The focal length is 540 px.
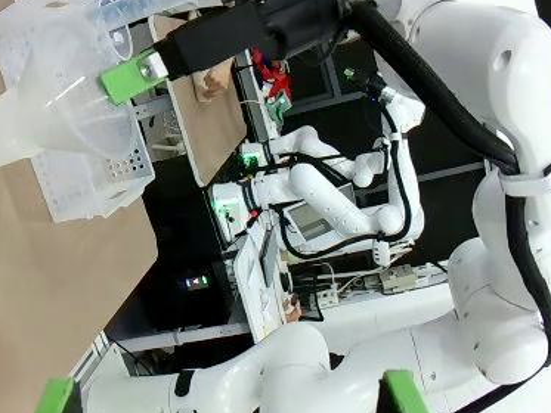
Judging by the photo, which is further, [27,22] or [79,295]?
[79,295]

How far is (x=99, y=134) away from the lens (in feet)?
1.108

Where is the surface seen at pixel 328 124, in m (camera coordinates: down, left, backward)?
(-0.708, -0.462, -4.569)

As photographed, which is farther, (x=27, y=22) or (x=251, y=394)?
(x=251, y=394)

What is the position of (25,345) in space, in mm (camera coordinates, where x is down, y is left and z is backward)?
(143, 258, -499)

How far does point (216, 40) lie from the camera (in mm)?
331

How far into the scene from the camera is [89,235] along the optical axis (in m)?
0.703

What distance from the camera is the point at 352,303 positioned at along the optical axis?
465.2cm

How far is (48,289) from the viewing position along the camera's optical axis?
1.860 ft

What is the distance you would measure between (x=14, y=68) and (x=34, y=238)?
20.3cm

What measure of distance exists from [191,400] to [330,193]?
1.255 m

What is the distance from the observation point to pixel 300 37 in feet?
1.195

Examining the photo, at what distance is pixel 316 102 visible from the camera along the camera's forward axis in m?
4.512

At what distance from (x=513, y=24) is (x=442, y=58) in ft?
0.204

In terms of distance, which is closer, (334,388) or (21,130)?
(21,130)

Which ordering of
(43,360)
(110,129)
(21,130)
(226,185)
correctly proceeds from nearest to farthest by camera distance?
(21,130), (110,129), (43,360), (226,185)

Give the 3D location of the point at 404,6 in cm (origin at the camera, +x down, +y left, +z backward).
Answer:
(-15.5, -10.1, -38.8)

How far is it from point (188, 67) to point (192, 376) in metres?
0.600

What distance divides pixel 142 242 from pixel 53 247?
0.274 m

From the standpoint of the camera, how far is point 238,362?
2.673ft

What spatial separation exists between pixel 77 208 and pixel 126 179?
0.192 m

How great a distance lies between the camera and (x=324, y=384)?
723 mm

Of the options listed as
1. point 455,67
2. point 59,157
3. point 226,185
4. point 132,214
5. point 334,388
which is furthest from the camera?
point 226,185
